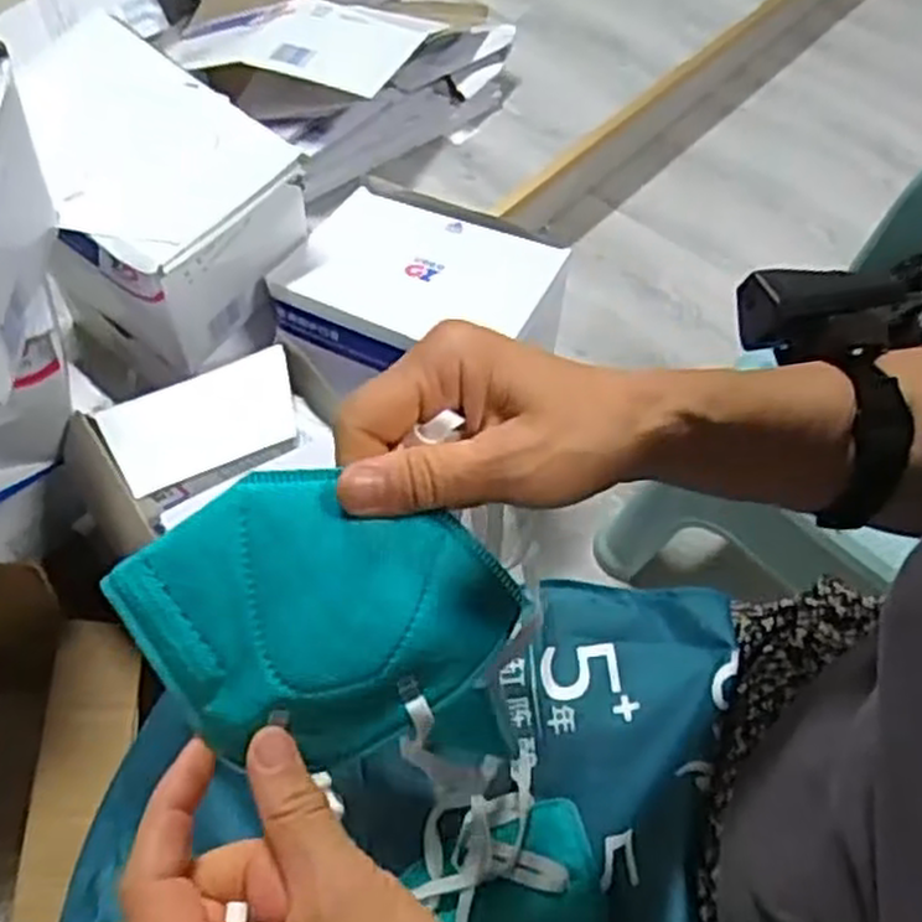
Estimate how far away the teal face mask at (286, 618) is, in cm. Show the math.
Edge pixels: (105, 596), (523, 596)
Actual span ≈ 14.3 cm
Span in the image = 523 - 105 = 418 px
Focal length ≈ 920 px
Distance from the camera = focal length · actual span / span in the image = 920 · 14.3 / 418 = 31.5 cm
